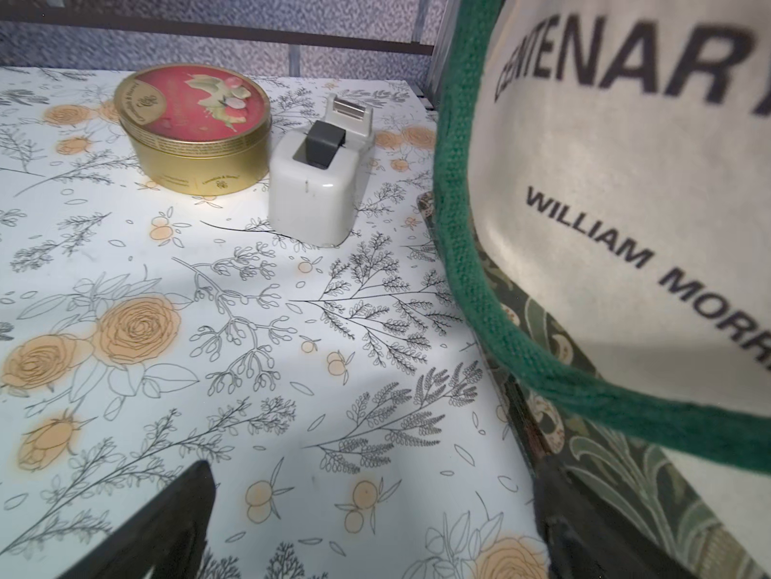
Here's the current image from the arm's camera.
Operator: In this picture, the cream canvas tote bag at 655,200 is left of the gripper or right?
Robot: Right
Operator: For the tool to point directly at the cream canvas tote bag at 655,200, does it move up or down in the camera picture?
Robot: Up
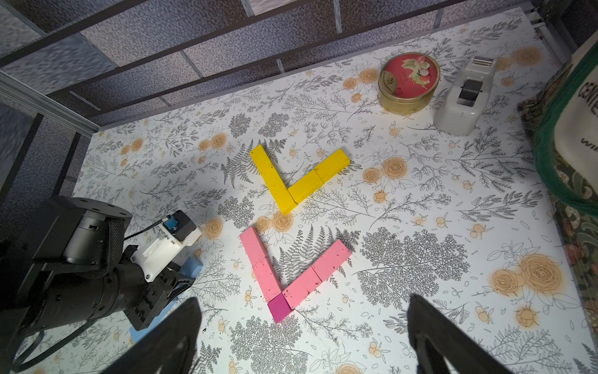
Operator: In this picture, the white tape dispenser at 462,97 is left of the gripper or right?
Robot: Right
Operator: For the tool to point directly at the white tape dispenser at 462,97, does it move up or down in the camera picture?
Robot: Up
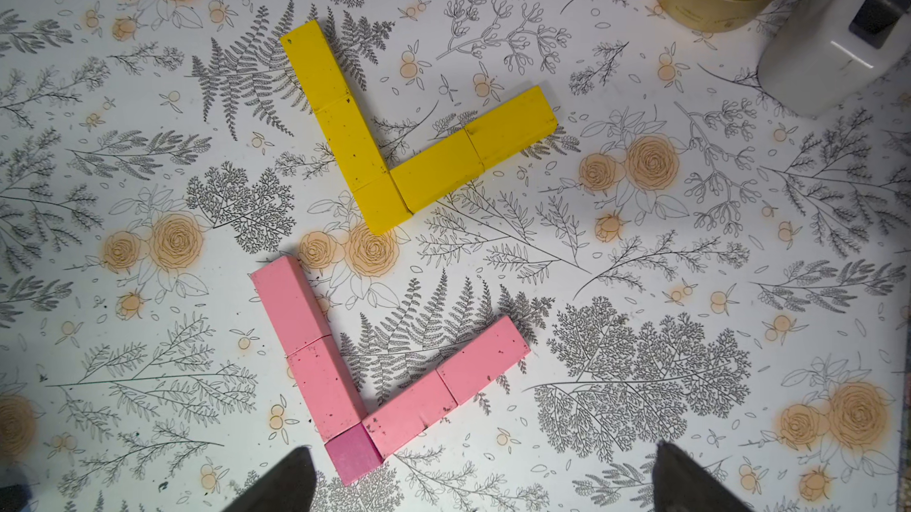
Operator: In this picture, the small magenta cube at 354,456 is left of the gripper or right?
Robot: Left
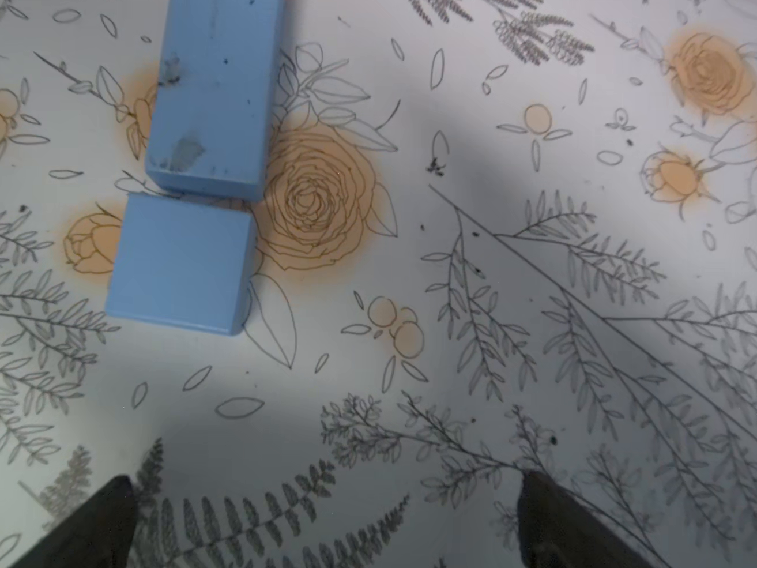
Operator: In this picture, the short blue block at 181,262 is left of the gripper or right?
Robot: Left
